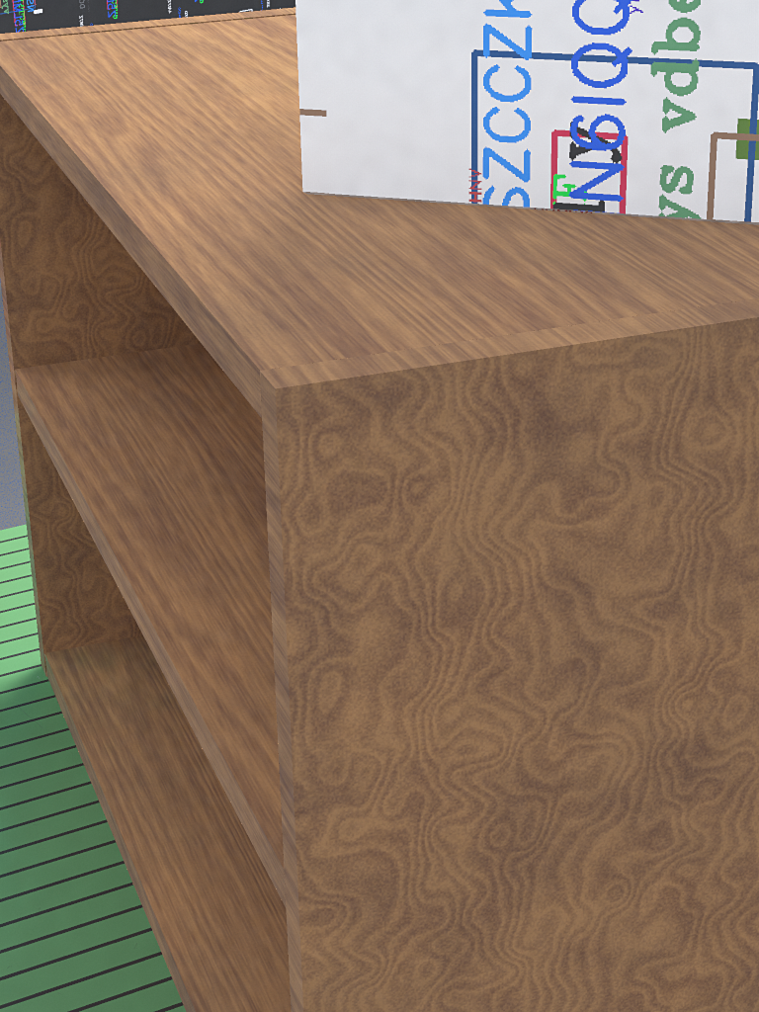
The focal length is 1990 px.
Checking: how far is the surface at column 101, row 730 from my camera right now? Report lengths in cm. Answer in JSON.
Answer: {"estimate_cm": 81.8}
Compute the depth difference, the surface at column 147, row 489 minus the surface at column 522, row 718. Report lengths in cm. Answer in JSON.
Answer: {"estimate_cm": 22.1}
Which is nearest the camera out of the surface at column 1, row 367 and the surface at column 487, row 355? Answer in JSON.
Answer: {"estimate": "surface at column 487, row 355"}
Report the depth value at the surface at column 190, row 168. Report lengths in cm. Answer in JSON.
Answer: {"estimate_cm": 59.5}
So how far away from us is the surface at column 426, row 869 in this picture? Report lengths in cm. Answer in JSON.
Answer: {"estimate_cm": 49.7}
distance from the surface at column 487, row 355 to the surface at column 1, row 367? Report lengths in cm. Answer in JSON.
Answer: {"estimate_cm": 298.6}
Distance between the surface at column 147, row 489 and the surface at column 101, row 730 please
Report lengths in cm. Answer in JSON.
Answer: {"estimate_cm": 14.9}
